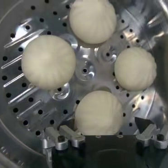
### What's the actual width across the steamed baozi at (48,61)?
About 70 mm

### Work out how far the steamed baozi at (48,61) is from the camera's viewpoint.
About 190 mm

